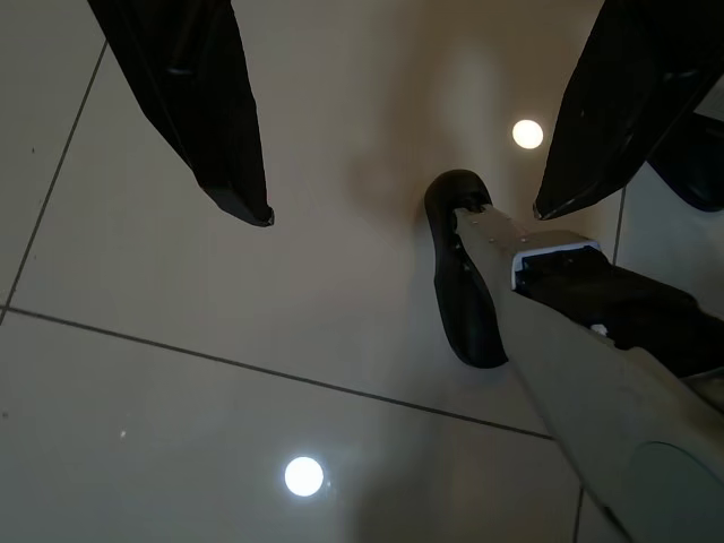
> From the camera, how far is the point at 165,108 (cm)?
approximately 7.1 cm
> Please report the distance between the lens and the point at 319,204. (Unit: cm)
approximately 49.4 cm
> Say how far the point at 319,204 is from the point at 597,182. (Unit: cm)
approximately 42.0 cm
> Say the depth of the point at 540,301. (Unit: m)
approximately 0.242 m
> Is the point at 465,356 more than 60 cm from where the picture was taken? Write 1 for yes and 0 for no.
0
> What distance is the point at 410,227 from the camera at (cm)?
approximately 49.5 cm
